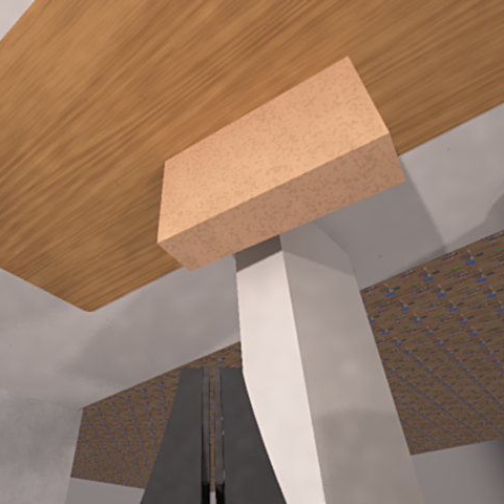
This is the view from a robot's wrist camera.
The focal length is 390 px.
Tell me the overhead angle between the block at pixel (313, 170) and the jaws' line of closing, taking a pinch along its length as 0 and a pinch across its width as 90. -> 33 deg
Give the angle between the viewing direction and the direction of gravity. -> 50 deg
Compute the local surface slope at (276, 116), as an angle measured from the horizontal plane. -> 90 deg
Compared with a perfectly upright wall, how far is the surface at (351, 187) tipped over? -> 90 deg
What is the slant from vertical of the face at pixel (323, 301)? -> 0 deg
